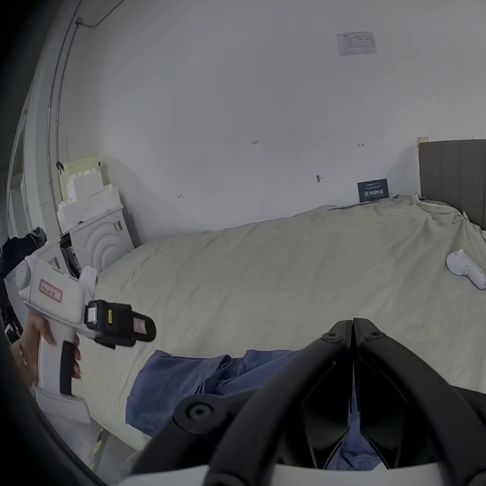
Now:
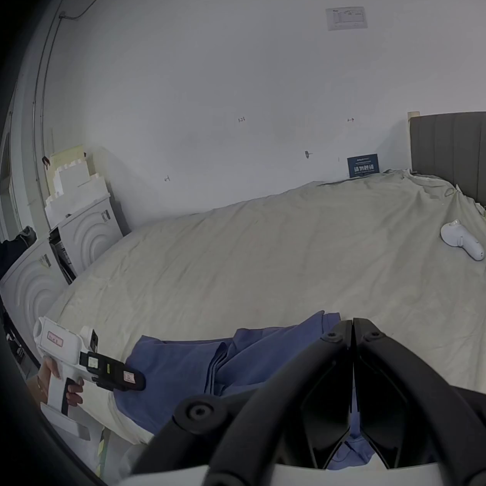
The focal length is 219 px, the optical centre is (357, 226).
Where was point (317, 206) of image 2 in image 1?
[327, 231]
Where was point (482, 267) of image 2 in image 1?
[485, 295]
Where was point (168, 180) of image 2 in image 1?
[182, 197]
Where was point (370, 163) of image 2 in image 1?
[380, 188]
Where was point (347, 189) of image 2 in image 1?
[356, 214]
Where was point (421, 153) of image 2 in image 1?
[429, 178]
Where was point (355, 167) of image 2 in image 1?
[365, 192]
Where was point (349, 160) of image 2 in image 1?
[360, 185]
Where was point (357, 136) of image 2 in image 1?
[367, 161]
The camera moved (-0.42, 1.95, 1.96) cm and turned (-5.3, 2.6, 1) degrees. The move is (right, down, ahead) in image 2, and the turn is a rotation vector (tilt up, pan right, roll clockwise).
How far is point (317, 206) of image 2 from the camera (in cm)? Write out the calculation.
In image 1: (327, 231)
Lens distortion: small
With the camera's turn undone = (327, 231) rotated by (5.3, -2.6, -1) degrees = (317, 211)
Disparity in y = 211 − 206 = 5 px, too small to triangulate
Estimated depth ≈ 82.7 cm
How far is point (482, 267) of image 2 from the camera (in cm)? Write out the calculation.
In image 1: (485, 295)
Lens distortion: too large to triangulate
Estimated depth ≈ 39.9 cm
